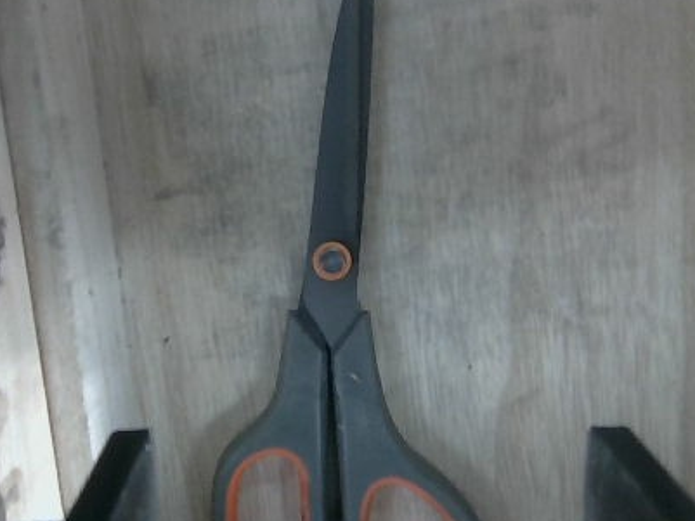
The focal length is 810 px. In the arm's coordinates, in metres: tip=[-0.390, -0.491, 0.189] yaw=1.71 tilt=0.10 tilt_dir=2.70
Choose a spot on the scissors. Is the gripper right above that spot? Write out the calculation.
Scissors: pixel (335, 409)
Spot straight below the gripper: (347, 365)
Gap right in the image ≈ -0.004 m
Gap up in the image ≈ -0.013 m
Image right, in the arm's axes = (cos(yaw), sin(yaw)) = (cos(1.71), sin(1.71)) = (-0.139, 0.990)
Image up, in the arm's axes = (-sin(yaw), cos(yaw)) = (-0.990, -0.139)
Move = gap right * image right + gap up * image up = -0.004 * (-0.139, 0.990) + (-0.013) * (-0.990, -0.139) = (0.013, -0.002) m
Target = tip + move = (-0.390, -0.491) + (0.013, -0.002) = (-0.377, -0.493) m
Distance to move = sqrt(0.013^2 + (-0.002)^2) = 0.013 m
Lined up (within 0.02 m)? 0.013 < 0.02, so yes
